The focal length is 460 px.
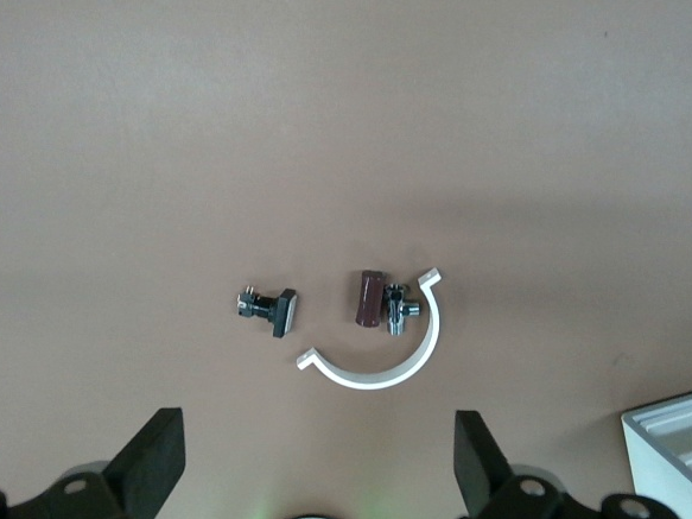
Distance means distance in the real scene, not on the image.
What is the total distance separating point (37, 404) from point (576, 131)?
715 millimetres

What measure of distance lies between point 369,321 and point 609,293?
296 millimetres

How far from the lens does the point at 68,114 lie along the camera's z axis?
0.480 m

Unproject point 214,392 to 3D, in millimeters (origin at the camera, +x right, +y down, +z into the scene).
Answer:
(-164, 165, 570)

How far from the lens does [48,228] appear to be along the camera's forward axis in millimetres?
510

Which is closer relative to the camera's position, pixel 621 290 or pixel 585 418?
pixel 621 290

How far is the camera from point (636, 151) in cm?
51.0

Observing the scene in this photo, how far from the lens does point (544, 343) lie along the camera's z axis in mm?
569

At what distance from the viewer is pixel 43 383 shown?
1.834ft

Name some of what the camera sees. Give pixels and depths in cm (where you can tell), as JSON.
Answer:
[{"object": "white open ring", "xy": [406, 364]}, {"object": "black-capped switch", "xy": [268, 310], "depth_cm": 52.2}]

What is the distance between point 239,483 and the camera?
0.607 metres

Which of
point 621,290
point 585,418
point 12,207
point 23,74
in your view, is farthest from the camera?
point 585,418

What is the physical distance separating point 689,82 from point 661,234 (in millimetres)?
168

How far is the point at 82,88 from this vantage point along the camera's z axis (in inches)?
18.66

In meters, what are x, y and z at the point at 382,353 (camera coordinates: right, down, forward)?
(0.045, 0.115, 0.564)

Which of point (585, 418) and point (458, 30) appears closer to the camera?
point (458, 30)

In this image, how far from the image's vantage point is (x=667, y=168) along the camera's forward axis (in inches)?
20.33

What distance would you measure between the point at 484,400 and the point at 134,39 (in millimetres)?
576
